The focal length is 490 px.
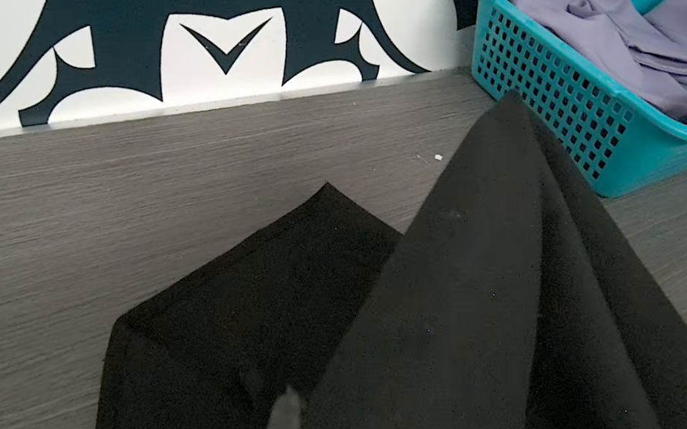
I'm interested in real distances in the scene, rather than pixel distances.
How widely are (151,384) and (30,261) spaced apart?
0.12 meters

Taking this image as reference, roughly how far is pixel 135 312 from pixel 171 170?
0.396 feet

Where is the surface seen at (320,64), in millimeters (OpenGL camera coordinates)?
(-25, 152, -512)

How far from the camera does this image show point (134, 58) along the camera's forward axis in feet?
1.35

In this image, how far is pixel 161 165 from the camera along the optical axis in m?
0.38

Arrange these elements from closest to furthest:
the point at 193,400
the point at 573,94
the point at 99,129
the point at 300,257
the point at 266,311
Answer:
the point at 193,400 < the point at 266,311 < the point at 300,257 < the point at 99,129 < the point at 573,94

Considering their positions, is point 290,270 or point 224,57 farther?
point 224,57

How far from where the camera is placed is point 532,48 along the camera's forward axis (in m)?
0.46

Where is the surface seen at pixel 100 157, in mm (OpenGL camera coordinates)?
(-194, 44, -375)

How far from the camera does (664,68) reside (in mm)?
551

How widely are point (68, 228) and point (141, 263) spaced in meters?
0.06

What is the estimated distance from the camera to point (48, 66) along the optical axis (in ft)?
1.25

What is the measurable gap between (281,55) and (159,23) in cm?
12.6

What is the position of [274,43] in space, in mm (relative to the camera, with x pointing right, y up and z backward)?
(-69, 160, -468)

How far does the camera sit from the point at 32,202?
0.34 m

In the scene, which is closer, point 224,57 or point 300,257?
point 300,257

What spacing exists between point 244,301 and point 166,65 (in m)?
0.23

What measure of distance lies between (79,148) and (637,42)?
569 mm

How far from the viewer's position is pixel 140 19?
39.0 cm

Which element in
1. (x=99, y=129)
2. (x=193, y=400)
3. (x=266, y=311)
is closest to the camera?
(x=193, y=400)

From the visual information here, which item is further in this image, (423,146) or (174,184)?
(423,146)

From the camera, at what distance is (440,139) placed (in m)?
0.48

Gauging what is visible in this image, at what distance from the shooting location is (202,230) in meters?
0.35
